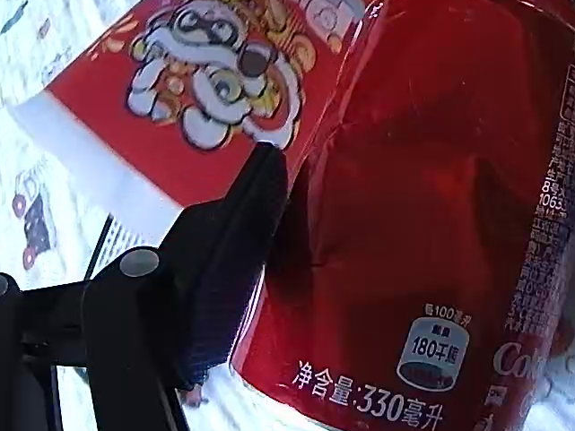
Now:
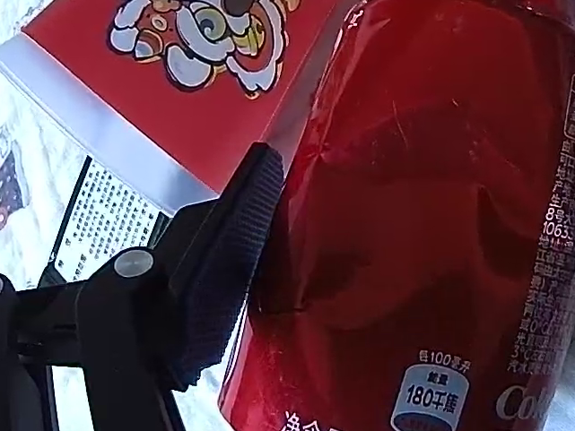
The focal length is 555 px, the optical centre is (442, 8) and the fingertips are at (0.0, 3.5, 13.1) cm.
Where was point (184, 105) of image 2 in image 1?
[201, 165]
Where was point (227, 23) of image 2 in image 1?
[243, 85]
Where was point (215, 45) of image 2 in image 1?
[231, 107]
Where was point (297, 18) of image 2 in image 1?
[313, 78]
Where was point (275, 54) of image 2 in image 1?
[292, 113]
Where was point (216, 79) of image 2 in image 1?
[232, 140]
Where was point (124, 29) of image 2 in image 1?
[142, 91]
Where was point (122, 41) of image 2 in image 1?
[140, 104]
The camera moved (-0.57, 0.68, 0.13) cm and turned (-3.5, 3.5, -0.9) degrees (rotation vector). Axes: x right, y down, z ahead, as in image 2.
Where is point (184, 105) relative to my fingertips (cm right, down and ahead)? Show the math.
In image 1: (201, 165)
Lens distortion: too large to triangulate
Depth ≈ 11.3 cm
Right of the camera ≈ -5.8 cm
Down from the camera ≈ 2.2 cm
Offset = (right, down, depth) - fingertips = (-5.8, 2.2, 11.3) - (0.0, 3.5, 13.1) = (-5.8, -1.3, -1.8) cm
Between the fingers? no
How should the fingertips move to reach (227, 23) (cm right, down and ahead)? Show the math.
In image 1: (243, 85)
Lens distortion: too large to triangulate
Depth ≈ 12.7 cm
Right of the camera ≈ -5.2 cm
Down from the camera ≈ 0.4 cm
Offset = (right, down, depth) - fingertips = (-5.2, 0.4, 12.7) - (0.0, 3.5, 13.1) = (-5.2, -3.1, -0.4) cm
Between the fingers? no
